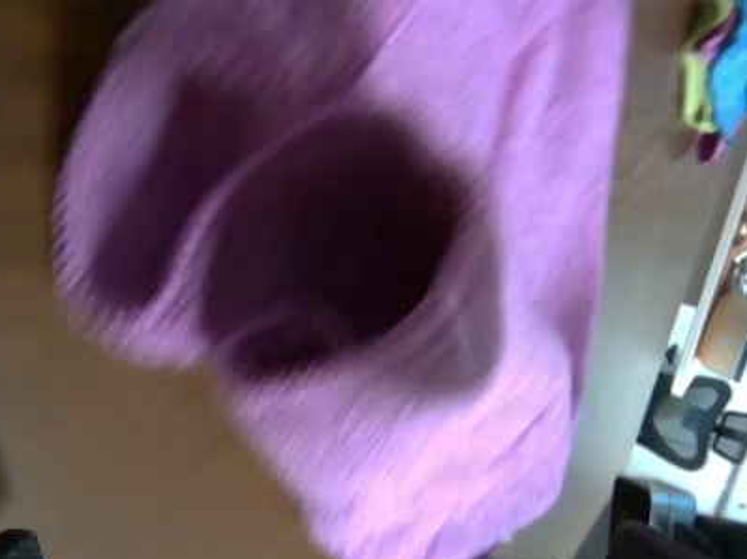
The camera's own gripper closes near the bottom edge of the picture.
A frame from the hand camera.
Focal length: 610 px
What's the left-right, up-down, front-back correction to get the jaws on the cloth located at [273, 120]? Travel 0.006 m to the left, 0.059 m up and 0.043 m forward.
